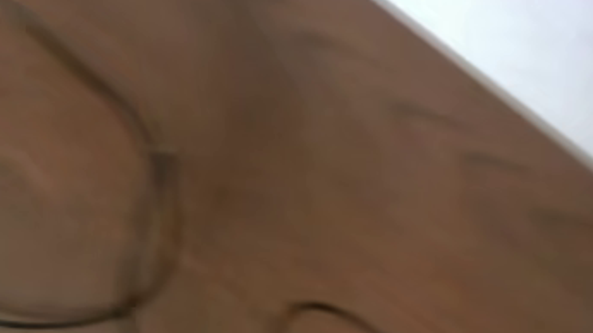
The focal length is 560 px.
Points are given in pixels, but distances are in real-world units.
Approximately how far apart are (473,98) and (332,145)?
0.610ft

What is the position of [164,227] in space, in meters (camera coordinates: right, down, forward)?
(-0.105, 0.048, 0.430)

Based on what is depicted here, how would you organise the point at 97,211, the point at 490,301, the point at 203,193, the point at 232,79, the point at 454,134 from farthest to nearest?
the point at 454,134, the point at 490,301, the point at 232,79, the point at 203,193, the point at 97,211

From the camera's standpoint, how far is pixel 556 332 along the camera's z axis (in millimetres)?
565

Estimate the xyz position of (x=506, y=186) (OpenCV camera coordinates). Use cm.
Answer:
(21.4, 2.1, 59.5)

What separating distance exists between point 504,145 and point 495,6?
0.477 ft

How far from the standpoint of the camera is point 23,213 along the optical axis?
389mm

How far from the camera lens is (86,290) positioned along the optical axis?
1.284 feet

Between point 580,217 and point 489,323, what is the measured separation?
0.593ft

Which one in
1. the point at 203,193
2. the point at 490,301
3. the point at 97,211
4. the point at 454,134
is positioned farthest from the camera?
the point at 454,134

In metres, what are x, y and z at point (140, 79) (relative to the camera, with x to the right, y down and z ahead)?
(-0.130, -0.072, 0.459)

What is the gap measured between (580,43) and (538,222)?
18.0 centimetres

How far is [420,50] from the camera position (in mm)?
601

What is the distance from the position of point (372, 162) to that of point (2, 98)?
0.321 m

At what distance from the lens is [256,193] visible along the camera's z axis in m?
0.473

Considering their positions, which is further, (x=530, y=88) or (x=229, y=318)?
(x=530, y=88)

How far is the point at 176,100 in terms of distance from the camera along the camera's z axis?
468 mm

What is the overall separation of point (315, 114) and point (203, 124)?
0.356ft

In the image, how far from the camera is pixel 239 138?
1.581ft

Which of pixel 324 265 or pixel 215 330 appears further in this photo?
pixel 324 265

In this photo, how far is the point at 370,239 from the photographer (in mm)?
507

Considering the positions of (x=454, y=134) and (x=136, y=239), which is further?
(x=454, y=134)

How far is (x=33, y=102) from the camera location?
41.7 cm
